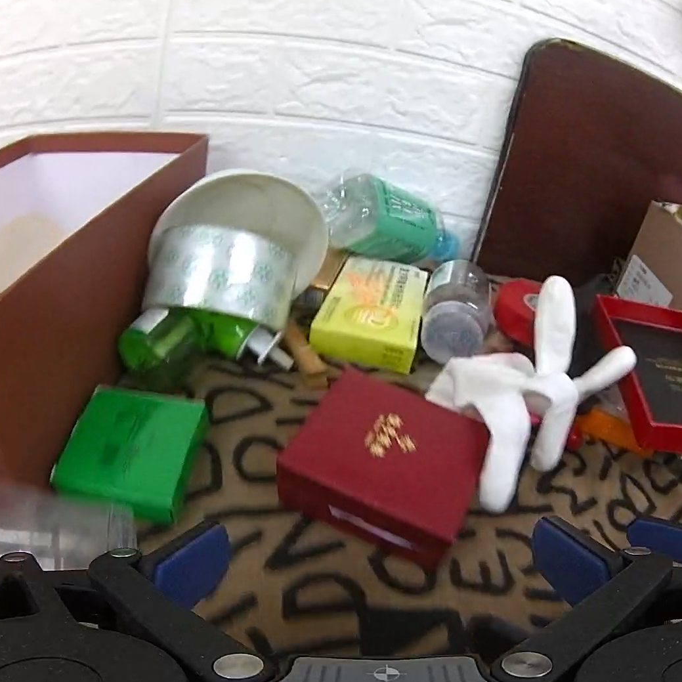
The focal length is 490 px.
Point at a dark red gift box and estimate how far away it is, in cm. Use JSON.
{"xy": [383, 465], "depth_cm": 20.7}
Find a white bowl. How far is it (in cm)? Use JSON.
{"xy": [255, 201], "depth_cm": 27.2}
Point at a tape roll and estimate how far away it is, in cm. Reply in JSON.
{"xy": [222, 270], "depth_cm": 24.1}
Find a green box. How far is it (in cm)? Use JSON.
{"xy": [131, 447], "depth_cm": 20.0}
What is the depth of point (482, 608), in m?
0.200
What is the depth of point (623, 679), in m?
0.050
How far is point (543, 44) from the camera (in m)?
0.334
